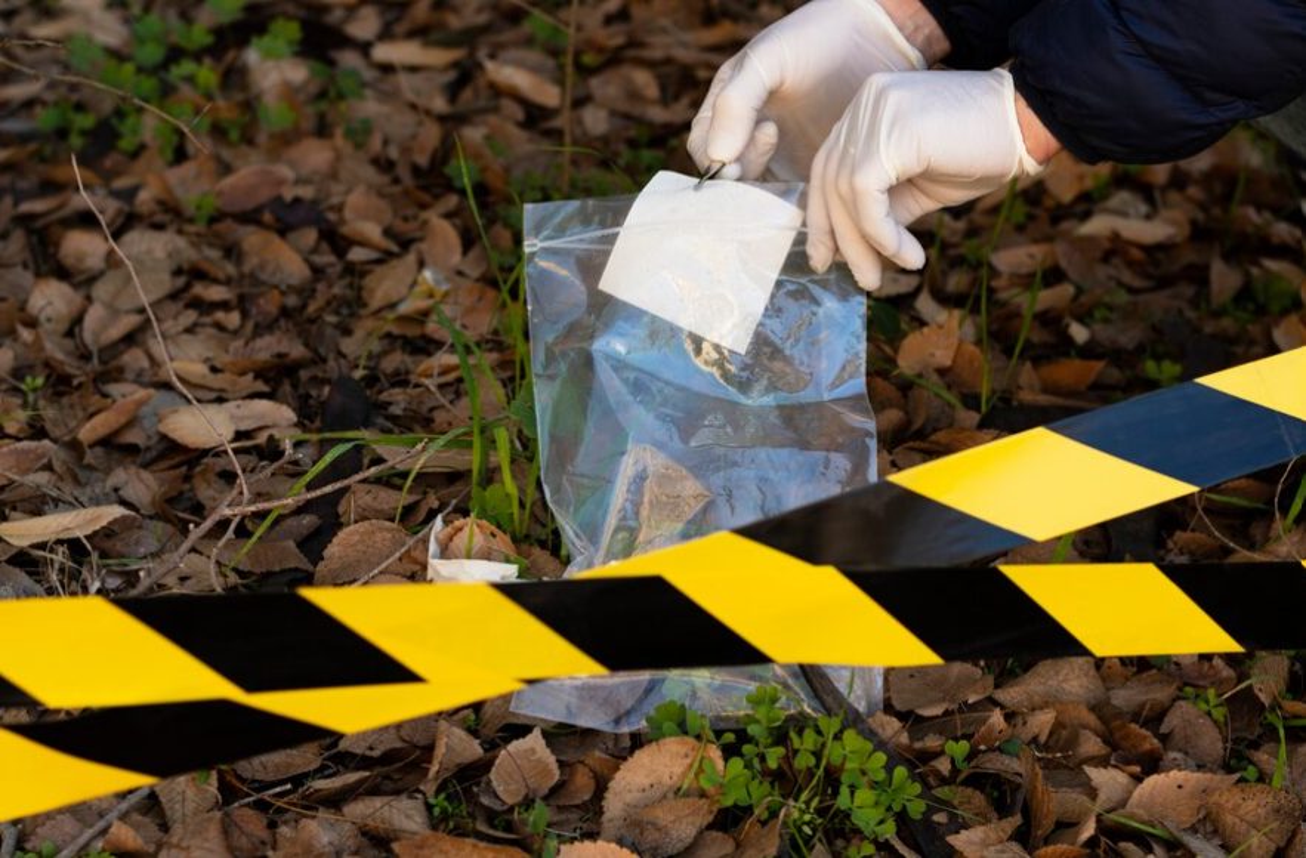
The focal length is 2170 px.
Can I get the width of the white label on bag at pixel column 703, row 255 in cm?
Something like 8.2 cm.
The white latex glove at pixel column 908, row 163 is how far from the camera in cm?
Maybe 107.5 cm.
From the image, estimate how long the bare twig at pixel column 158, row 333 really is. Measure in cm.
Around 19.3 cm long.
What's the depth to the bare twig at pixel column 158, row 333 in cm?
Maybe 110.2 cm.
